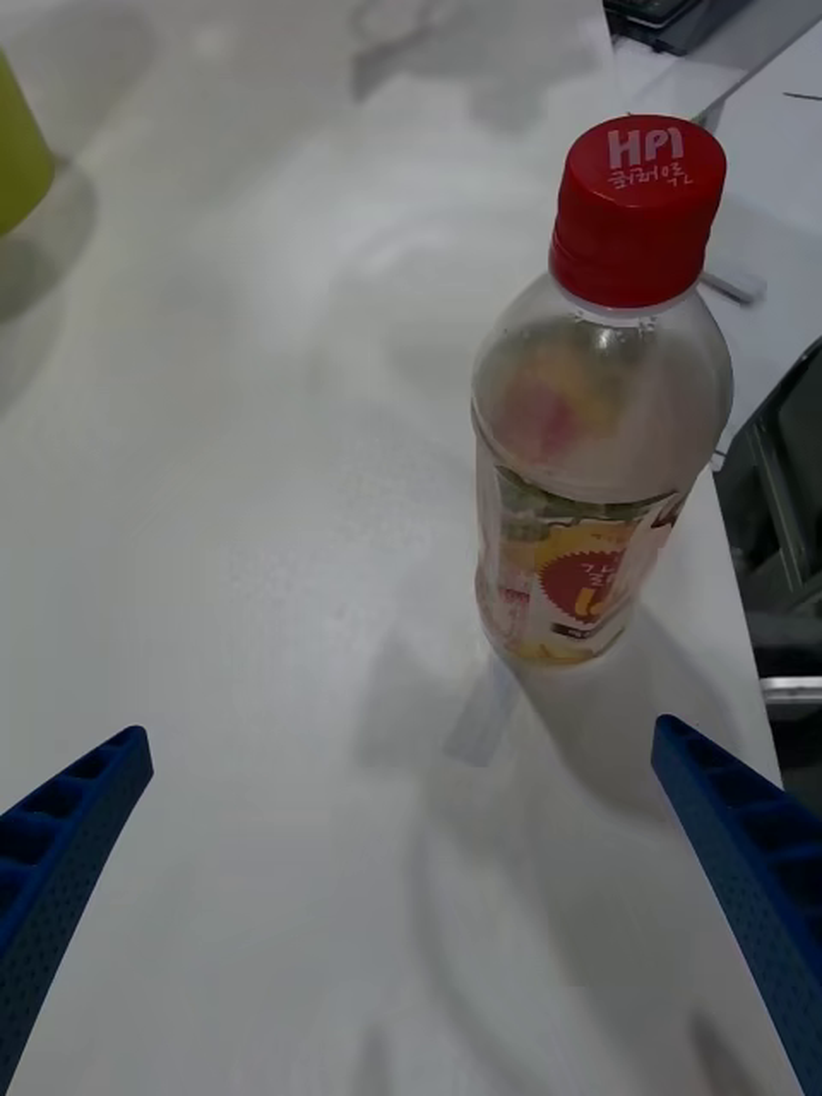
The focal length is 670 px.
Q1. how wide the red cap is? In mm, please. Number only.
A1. 29

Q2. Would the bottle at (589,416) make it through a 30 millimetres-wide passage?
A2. Nope

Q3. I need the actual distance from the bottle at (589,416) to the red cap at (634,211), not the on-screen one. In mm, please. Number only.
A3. 48

